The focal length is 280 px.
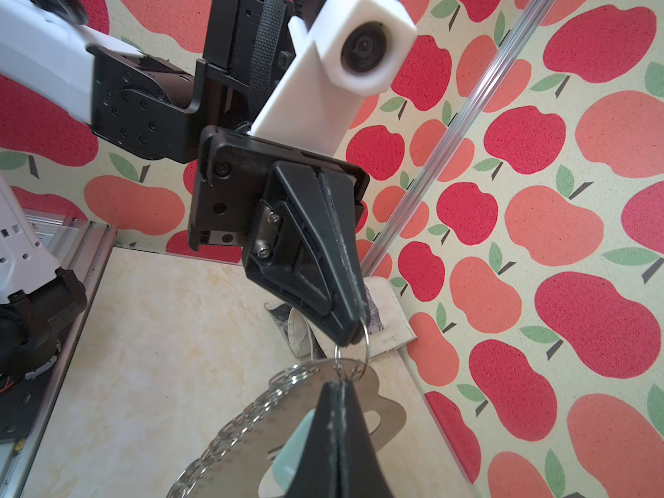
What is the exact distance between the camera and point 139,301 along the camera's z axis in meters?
0.552

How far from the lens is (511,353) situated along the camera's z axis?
60.0cm

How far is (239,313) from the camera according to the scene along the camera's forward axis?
0.648 metres

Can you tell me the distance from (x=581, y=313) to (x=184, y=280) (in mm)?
808

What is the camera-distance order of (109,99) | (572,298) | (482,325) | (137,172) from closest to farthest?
(109,99), (572,298), (137,172), (482,325)

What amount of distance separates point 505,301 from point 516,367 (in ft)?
0.412

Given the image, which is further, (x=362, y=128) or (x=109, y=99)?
(x=362, y=128)

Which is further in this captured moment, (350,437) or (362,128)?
(362,128)

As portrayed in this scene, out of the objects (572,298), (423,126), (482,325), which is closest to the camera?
(572,298)

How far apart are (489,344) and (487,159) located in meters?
0.415

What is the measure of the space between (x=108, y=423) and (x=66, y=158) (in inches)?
18.22

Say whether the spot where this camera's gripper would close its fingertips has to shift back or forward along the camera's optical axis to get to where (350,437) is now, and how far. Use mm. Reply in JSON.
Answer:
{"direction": "back", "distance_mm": 25}

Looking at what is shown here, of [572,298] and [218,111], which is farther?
[572,298]

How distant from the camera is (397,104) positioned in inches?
26.69

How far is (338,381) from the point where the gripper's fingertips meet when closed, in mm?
9

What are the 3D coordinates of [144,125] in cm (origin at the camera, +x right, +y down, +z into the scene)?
(-12.0, -7.4, 17.8)

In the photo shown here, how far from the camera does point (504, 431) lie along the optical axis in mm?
594

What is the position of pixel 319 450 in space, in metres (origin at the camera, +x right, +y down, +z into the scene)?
(-0.003, 0.045, 0.068)

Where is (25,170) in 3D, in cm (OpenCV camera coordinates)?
(-59.0, -14.0, 53.5)

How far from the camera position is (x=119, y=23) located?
44.7 cm

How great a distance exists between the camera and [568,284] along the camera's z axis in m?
0.534

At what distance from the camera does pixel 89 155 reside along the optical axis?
0.545 meters

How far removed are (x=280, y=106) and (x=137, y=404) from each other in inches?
19.37

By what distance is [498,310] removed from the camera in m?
0.631

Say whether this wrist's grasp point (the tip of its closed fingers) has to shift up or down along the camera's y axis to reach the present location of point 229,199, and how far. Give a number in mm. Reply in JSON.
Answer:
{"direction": "up", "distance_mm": 70}

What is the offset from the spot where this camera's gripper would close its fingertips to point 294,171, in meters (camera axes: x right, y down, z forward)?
(-0.018, -0.081, 0.030)

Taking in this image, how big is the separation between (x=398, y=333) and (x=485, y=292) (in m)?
0.245
